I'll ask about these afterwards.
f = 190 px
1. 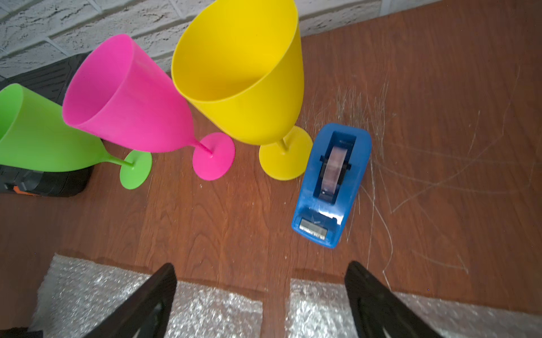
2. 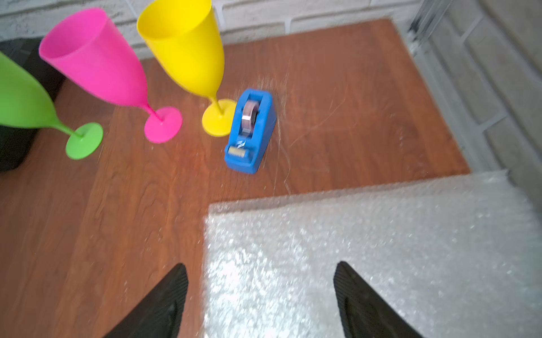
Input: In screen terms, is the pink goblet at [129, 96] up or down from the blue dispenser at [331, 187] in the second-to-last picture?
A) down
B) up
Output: B) up
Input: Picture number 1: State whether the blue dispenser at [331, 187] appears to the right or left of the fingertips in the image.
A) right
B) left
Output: A) right
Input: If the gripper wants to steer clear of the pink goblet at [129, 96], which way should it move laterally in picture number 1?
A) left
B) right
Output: B) right
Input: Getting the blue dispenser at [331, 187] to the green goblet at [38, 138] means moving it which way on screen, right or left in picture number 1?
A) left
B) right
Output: A) left
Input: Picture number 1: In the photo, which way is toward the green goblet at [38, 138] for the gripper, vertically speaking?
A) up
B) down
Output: A) up
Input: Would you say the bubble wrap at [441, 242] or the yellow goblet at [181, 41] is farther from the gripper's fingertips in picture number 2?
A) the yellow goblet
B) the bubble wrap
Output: B) the bubble wrap
